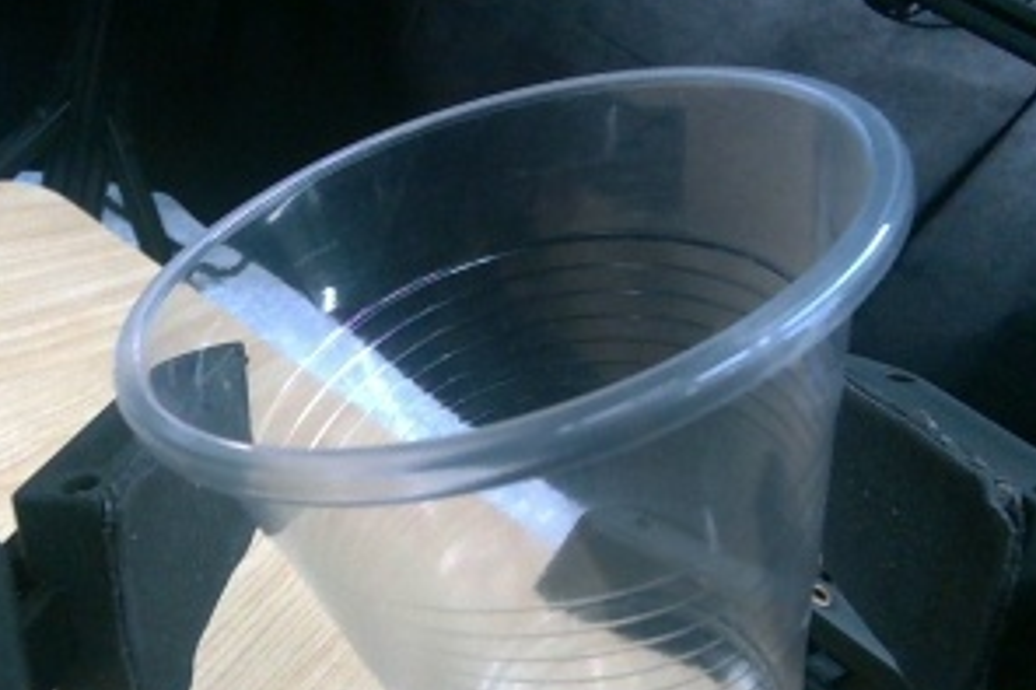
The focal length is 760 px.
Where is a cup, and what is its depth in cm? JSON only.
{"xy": [537, 295], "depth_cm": 13.9}
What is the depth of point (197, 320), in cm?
9.3
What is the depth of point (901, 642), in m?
0.086
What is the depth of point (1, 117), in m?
1.245
